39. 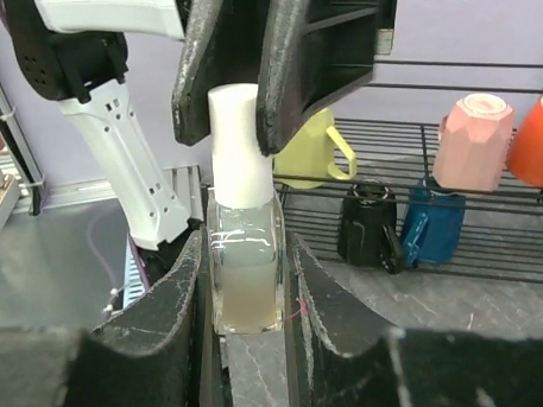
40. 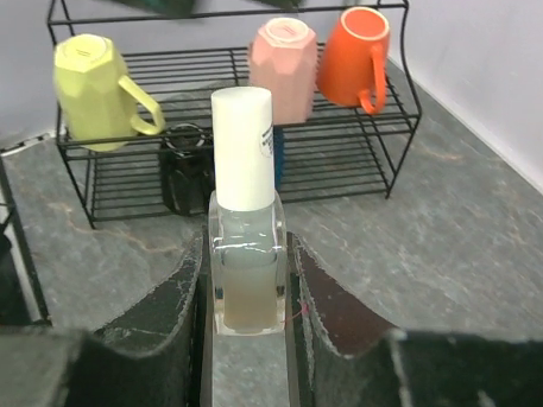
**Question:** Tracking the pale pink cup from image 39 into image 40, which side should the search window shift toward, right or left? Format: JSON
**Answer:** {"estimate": "left"}

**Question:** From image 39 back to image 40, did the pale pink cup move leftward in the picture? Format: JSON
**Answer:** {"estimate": "yes"}

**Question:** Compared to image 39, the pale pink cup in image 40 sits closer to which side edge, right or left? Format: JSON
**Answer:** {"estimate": "left"}

